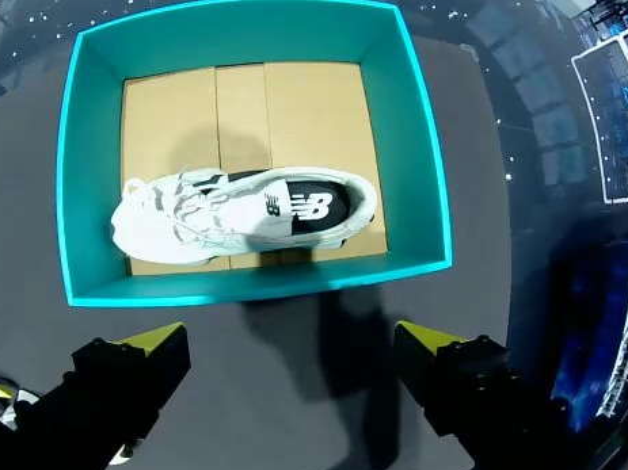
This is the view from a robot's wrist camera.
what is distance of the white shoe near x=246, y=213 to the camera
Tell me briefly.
Its depth is about 262 millimetres.
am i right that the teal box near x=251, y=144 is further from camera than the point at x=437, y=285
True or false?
false
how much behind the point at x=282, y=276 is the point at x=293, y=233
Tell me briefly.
It's 44 millimetres deeper.
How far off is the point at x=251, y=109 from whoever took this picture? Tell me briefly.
Depth: 350 millimetres.
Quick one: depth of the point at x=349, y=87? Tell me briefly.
Maybe 376 millimetres.
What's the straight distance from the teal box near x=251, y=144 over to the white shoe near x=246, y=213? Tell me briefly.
The distance is about 133 millimetres.
